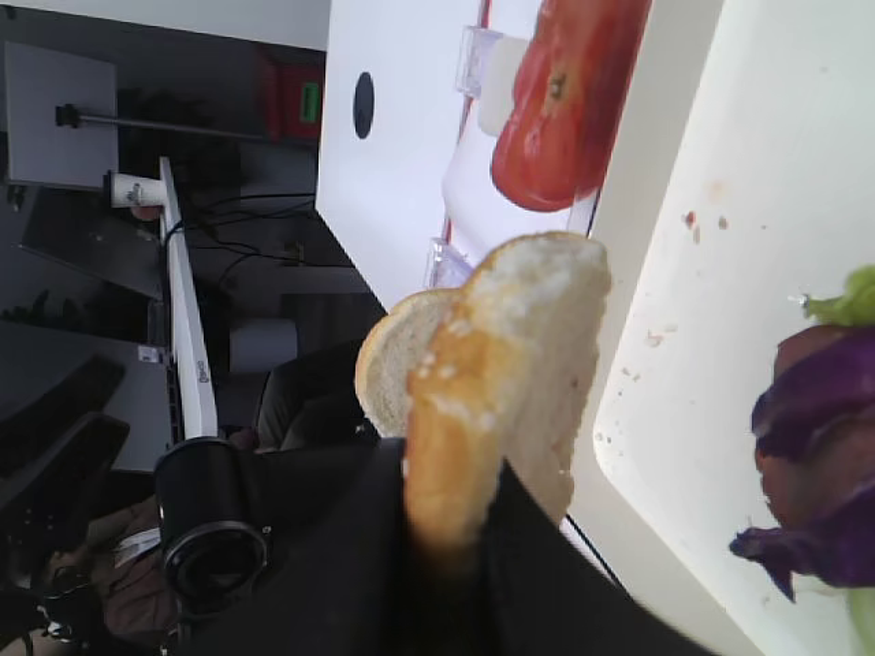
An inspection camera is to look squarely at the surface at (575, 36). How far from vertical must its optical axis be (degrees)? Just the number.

77

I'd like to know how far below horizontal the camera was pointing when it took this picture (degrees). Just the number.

24

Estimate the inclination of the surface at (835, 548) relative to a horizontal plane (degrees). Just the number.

33

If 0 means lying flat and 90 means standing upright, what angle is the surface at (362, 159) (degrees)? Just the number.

0

